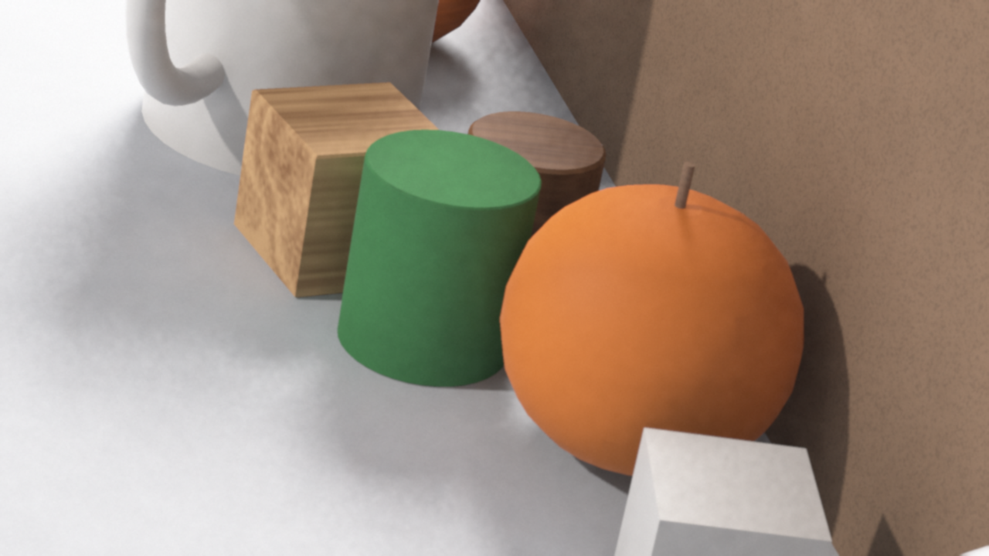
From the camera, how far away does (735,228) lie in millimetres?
530

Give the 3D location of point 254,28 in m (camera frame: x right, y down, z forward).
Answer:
(-0.062, -0.065, 0.632)

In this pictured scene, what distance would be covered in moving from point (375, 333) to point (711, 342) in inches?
3.55

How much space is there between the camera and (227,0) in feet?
2.072

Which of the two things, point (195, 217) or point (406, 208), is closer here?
point (406, 208)

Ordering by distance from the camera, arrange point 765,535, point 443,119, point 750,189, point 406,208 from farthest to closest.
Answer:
point 443,119 → point 750,189 → point 406,208 → point 765,535

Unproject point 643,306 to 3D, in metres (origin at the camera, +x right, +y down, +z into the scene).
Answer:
(0.031, 0.006, 0.513)

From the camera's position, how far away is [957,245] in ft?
1.595

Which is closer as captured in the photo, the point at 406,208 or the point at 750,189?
the point at 406,208

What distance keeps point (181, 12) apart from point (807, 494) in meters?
0.241

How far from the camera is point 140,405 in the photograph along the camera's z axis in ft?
1.772

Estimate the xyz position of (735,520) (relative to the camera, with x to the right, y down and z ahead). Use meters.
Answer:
(0.047, 0.047, 0.474)

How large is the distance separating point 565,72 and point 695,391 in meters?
0.237

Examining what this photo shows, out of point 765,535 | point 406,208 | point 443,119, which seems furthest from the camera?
point 443,119

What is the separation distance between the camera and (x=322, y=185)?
58.3 cm

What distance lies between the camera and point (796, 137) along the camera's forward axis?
1.855 ft

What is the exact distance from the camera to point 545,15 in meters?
0.756

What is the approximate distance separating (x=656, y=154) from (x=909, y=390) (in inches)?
6.55

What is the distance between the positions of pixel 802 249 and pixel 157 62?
170 millimetres

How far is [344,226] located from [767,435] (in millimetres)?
113

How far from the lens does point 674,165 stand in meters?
0.641

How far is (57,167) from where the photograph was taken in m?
0.637
